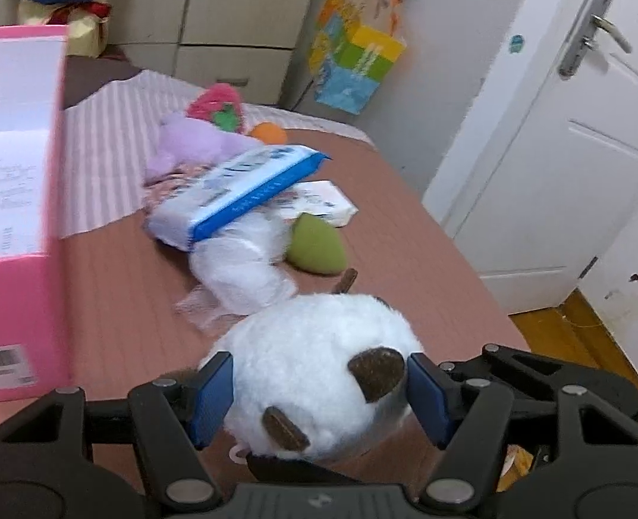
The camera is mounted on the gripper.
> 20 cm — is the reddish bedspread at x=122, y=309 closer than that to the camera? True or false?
False
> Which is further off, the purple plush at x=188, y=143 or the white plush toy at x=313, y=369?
The purple plush
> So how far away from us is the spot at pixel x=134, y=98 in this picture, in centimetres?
43.6 cm
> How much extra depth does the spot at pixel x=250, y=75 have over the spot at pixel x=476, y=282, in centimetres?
78.5 cm
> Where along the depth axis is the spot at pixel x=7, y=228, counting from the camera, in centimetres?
26.9 cm
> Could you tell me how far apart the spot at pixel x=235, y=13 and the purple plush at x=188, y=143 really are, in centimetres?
86.8 cm
